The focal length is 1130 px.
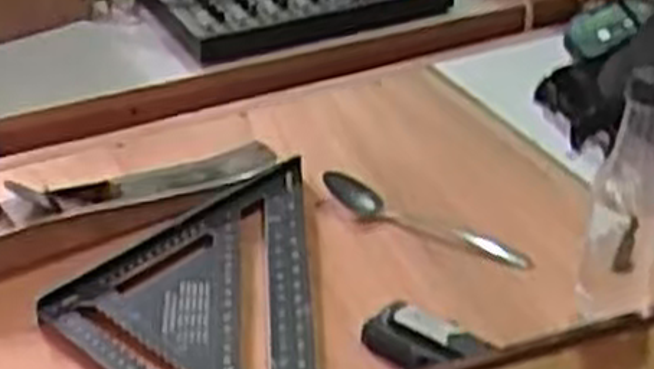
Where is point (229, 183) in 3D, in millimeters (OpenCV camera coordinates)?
(-88, -1, 1018)

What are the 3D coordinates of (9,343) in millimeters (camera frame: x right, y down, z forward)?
(-245, 123, 857)

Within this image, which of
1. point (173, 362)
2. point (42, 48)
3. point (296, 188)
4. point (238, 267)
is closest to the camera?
point (173, 362)

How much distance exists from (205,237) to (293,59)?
374mm

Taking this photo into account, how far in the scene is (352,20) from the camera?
1313 millimetres

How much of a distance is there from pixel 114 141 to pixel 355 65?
0.325 meters

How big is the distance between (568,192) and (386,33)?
37.0cm

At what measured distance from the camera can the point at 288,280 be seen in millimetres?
924

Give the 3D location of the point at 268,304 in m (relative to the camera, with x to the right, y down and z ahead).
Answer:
(-0.046, 0.095, 0.896)

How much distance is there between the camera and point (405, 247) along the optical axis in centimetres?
98.0

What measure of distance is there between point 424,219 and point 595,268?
18.8 centimetres

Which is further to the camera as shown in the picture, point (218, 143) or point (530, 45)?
point (530, 45)

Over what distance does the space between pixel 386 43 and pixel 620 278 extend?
1.760 ft

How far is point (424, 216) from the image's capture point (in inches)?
40.39

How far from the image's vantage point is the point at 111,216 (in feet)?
3.169

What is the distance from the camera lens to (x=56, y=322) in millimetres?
867

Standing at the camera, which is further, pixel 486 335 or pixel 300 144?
pixel 300 144

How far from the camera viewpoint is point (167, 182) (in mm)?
997

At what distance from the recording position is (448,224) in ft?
3.346

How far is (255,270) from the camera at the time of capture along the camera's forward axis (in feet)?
3.046

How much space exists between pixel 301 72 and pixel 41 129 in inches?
12.19

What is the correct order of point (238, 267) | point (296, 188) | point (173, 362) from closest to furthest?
point (173, 362) < point (238, 267) < point (296, 188)
